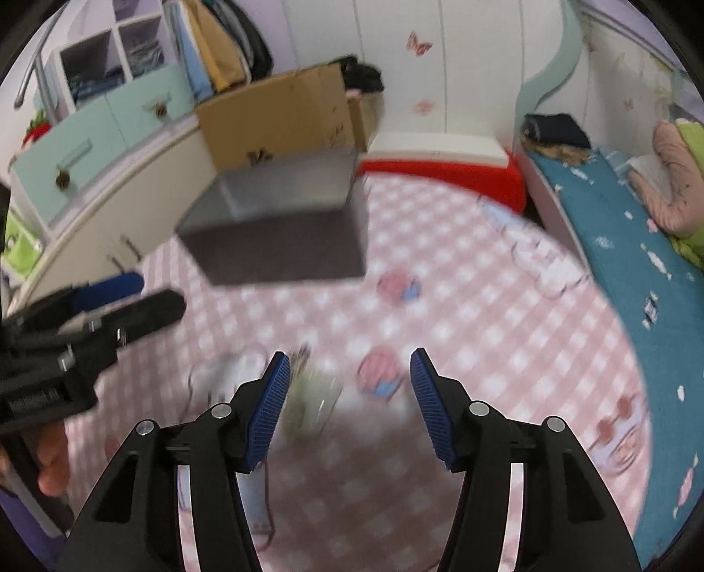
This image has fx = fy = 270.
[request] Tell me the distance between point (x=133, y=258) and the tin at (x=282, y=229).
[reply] roughly 29.3 in
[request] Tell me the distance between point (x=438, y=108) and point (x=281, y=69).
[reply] roughly 32.9 in
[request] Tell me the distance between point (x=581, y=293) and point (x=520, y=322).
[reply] roughly 2.8 in
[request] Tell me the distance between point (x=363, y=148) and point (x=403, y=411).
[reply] roughly 47.5 in
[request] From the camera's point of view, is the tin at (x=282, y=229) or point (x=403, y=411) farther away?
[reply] the tin at (x=282, y=229)
